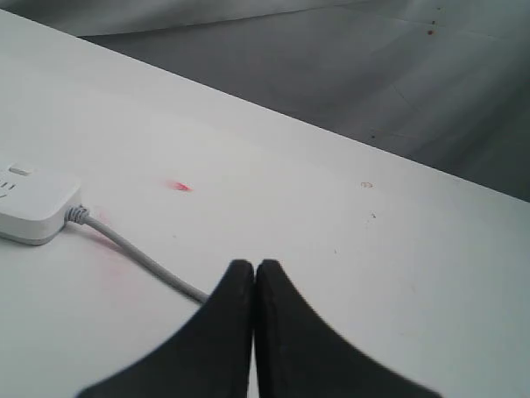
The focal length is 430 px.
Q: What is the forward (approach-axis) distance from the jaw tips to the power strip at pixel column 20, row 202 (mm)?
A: 218 millimetres.
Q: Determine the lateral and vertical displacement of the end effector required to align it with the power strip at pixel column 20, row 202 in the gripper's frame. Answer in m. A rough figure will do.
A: 0.18 metres to the left / 0.05 metres down.
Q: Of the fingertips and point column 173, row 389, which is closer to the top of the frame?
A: The fingertips.
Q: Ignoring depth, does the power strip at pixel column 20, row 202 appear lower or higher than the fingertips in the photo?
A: Higher.
